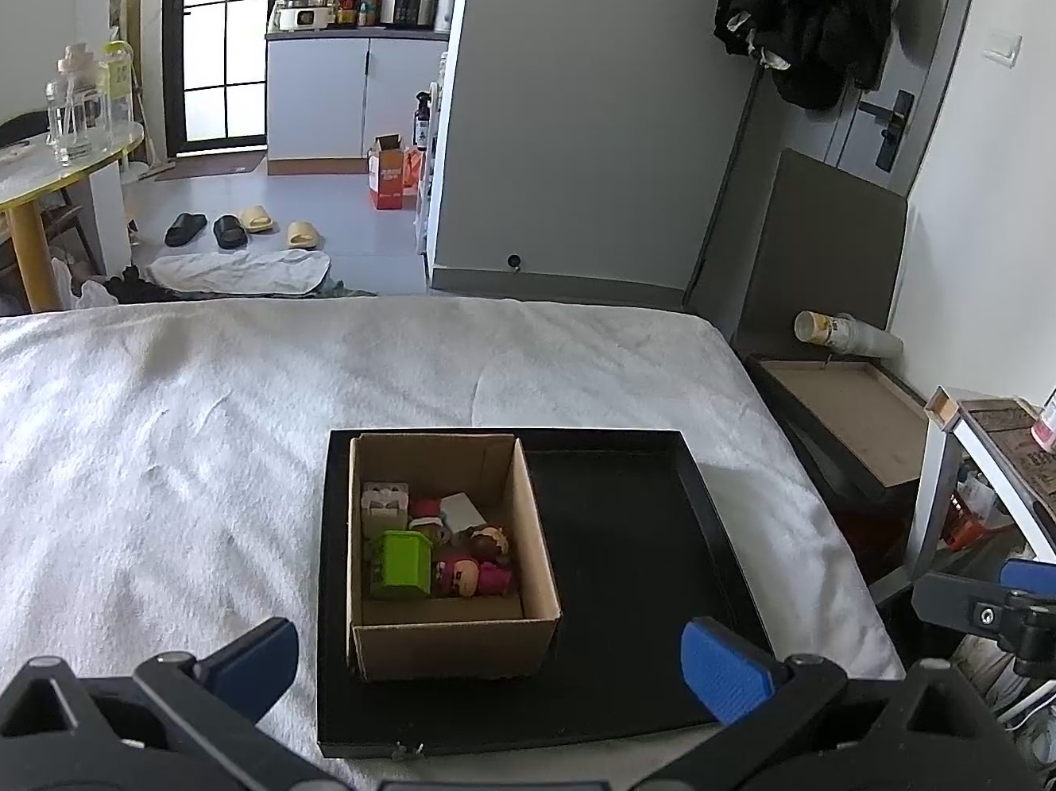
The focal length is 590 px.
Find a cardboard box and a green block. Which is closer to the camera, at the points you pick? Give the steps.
Cardboard box: at (484, 637), depth ≈ 42.1 cm
Green block: at (404, 554), depth ≈ 49.7 cm
Comparison: 42.1 < 49.7
Closer: cardboard box
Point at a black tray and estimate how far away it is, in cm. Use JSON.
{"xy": [639, 544], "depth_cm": 61.0}
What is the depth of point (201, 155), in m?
2.805
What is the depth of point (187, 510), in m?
0.566
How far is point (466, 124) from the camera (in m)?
1.511
